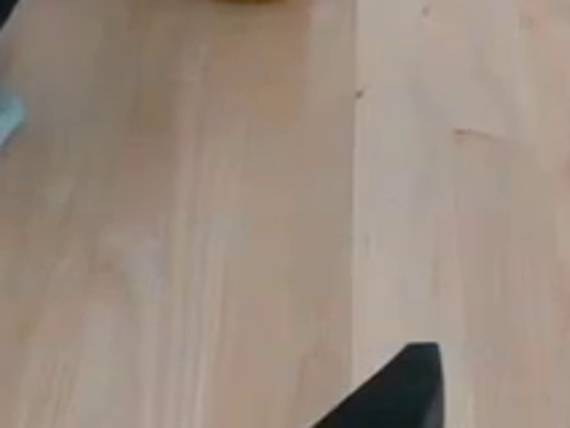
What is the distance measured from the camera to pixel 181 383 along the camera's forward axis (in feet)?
0.967

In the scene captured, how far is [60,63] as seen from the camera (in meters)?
0.369

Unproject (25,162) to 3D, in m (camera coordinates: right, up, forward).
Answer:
(-0.092, 0.018, 0.335)

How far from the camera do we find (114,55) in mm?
379

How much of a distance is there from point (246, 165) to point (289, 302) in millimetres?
66

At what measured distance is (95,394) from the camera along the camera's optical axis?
0.286 meters

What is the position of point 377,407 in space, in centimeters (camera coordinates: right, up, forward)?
(0.9, -1.9, 8.4)

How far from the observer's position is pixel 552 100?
434 mm

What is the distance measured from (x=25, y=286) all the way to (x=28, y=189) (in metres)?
0.041

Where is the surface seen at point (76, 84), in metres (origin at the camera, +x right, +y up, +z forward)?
(-0.080, 0.051, 0.363)

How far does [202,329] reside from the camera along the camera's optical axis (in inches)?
12.15

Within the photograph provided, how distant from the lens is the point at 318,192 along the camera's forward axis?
0.359 meters

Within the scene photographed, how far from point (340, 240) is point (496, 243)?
70 millimetres

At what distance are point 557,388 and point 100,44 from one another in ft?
0.767

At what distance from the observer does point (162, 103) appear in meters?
0.369

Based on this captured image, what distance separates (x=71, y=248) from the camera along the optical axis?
0.317 meters
